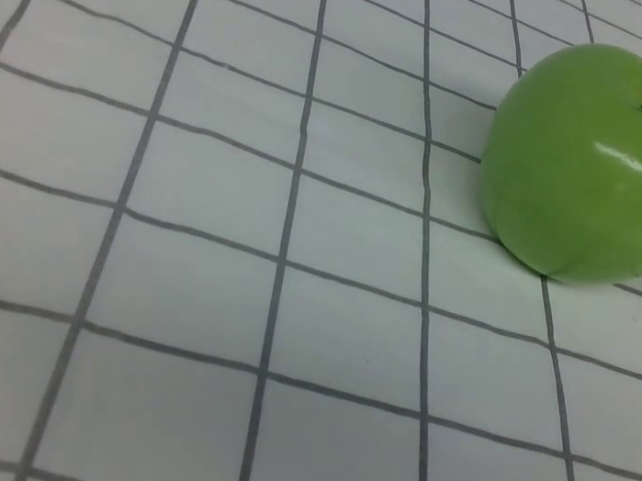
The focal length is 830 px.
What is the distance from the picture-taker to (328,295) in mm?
245

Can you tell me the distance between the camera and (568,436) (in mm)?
246

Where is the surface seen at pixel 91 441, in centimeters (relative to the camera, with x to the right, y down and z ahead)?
(-5.1, 4.5, 19.2)

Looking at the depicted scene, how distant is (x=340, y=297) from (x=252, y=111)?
7.6 cm

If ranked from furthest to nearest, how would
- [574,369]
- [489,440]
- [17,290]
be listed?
[574,369], [489,440], [17,290]

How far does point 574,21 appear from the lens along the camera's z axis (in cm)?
42.3

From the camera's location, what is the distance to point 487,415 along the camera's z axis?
240 mm

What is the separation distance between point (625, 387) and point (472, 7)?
7.94 inches

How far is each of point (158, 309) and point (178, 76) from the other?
0.306ft

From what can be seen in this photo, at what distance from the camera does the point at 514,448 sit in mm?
236

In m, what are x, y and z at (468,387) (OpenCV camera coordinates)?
(0.044, 0.044, 0.243)

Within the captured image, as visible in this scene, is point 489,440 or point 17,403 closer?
point 17,403

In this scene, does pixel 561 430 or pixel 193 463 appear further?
pixel 561 430

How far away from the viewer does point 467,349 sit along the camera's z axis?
0.252 metres

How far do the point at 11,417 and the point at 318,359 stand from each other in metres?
0.078

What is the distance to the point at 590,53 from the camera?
266 mm

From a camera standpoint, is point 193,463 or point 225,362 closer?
point 193,463

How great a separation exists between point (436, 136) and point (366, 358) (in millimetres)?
112

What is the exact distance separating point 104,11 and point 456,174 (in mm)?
133

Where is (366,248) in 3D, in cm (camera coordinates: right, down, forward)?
(1.4, 0.2, 26.3)

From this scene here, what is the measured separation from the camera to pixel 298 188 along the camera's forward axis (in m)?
0.268

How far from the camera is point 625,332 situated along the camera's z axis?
28.6cm

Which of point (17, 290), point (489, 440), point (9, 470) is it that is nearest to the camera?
point (9, 470)
